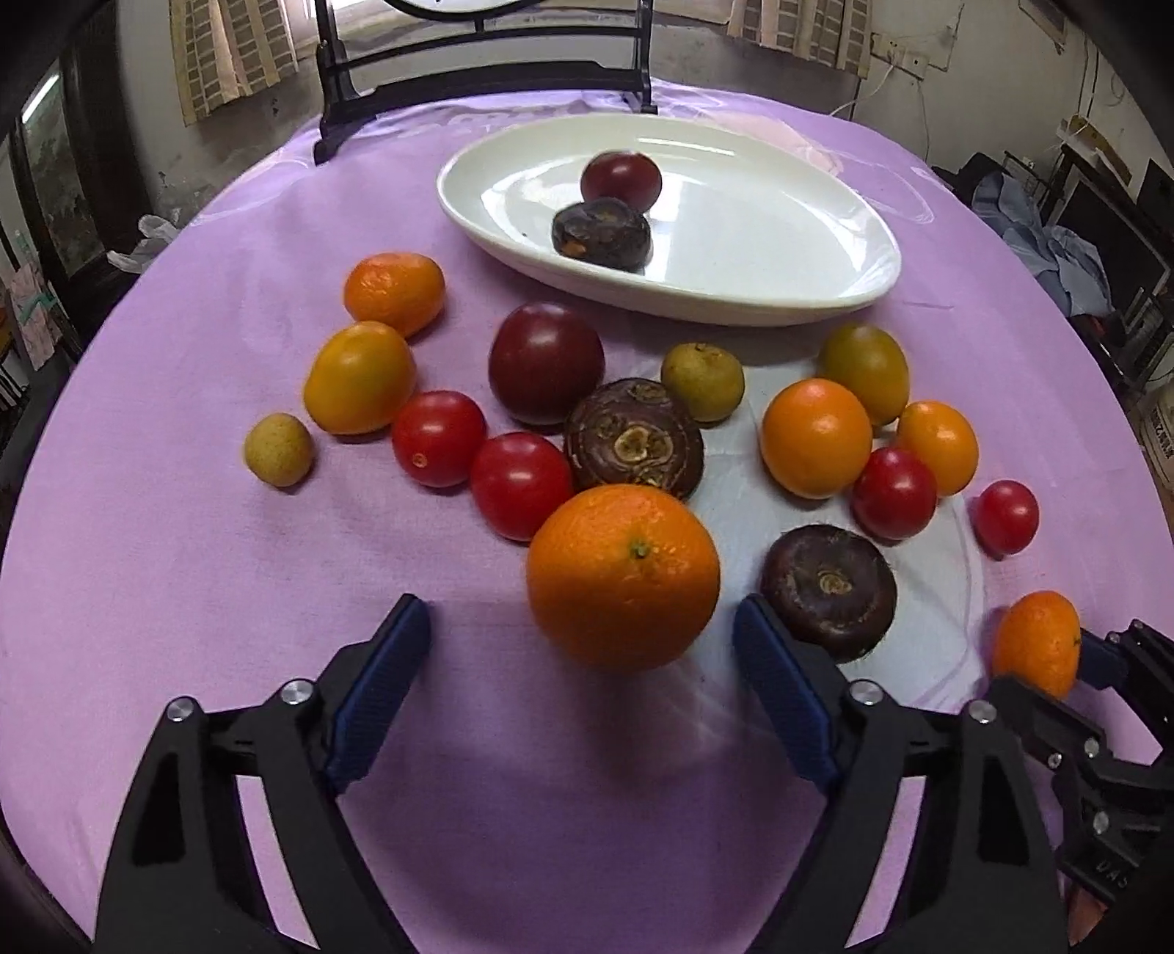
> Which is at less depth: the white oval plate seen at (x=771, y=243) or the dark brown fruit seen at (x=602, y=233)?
dark brown fruit
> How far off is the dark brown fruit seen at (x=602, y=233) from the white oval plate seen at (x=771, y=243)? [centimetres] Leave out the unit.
11.0
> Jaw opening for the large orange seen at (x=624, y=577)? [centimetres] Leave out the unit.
4.3
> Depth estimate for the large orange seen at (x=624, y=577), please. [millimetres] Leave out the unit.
89
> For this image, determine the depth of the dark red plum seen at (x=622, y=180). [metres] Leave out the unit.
0.181
